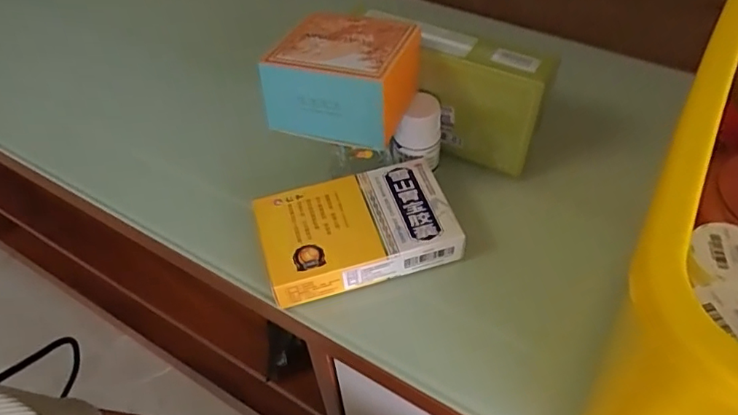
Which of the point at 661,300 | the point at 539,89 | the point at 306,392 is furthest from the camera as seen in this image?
the point at 306,392

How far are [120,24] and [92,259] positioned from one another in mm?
718

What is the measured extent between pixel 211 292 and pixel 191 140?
3.453 feet

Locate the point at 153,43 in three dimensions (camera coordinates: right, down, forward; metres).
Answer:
(-0.493, -0.374, 1.230)

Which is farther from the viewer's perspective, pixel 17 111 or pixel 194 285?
pixel 17 111

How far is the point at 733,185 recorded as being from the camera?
31.5cm

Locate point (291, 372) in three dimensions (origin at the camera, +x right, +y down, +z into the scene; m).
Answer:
(-0.081, 0.172, 0.547)

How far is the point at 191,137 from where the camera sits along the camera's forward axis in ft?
5.115

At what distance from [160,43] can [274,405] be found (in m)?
0.881

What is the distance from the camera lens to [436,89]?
40.3cm

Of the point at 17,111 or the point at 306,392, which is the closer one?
the point at 306,392

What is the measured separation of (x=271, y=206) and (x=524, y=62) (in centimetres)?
20.6

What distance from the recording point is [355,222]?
14.89 inches

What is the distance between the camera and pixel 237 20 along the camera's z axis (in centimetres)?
104.2

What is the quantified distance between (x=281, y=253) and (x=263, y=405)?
45.5 centimetres

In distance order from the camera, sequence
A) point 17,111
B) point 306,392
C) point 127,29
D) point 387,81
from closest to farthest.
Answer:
1. point 387,81
2. point 306,392
3. point 127,29
4. point 17,111

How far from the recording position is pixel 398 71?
1.139ft

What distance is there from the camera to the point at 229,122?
1.506 metres

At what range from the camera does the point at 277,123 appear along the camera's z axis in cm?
37.0

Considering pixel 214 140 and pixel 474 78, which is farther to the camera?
pixel 214 140

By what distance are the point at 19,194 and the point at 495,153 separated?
28.43 inches

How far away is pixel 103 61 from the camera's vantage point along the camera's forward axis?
132.4 cm

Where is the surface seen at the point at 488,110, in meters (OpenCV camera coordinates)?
(0.087, -0.071, 0.395)
